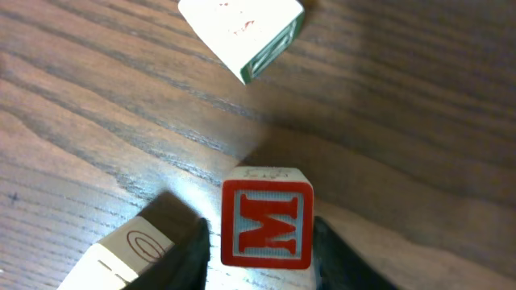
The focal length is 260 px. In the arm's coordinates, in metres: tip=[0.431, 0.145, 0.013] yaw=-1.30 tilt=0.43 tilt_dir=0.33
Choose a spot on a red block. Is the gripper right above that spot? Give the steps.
Red block: pixel (268, 192)
Going straight down, the gripper lands at: (255, 239)
Error right in the image ~ 0.004 m
Error up in the image ~ 0.020 m
Image right, in the arm's axes = (cos(yaw), sin(yaw)) = (cos(-1.30), sin(-1.30)) = (0.267, -0.964)
Image up, in the arm's axes = (-sin(yaw), cos(yaw)) = (0.964, 0.267)
Move = error right * image right + error up * image up = 0.004 * (0.267, -0.964) + 0.020 * (0.964, 0.267) = (0.020, 0.001) m
Target = tip + move = (0.431, 0.145) + (0.020, 0.001) = (0.451, 0.146) m
Distance to move = sqrt(0.020**2 + 0.001**2) = 0.02002 m
Lined up (within 0.02 m)? 0.02002 >= 0.02, so no
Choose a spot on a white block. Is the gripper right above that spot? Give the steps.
White block: pixel (246, 28)
Going straight down, the gripper lands at: (255, 239)
Error right in the image ~ -0.003 m
Error up in the image ~ 0.071 m
Image right, in the arm's axes = (cos(yaw), sin(yaw)) = (cos(-1.30), sin(-1.30)) = (0.267, -0.964)
Image up, in the arm's axes = (-sin(yaw), cos(yaw)) = (0.964, 0.267)
Move = error right * image right + error up * image up = -0.003 * (0.267, -0.964) + 0.071 * (0.964, 0.267) = (0.068, 0.022) m
Target = tip + move = (0.431, 0.145) + (0.068, 0.022) = (0.499, 0.167) m
Distance to move = sqrt(0.068**2 + 0.022**2) = 0.071 m
Lined up (within 0.02 m)? 0.071 >= 0.02, so no
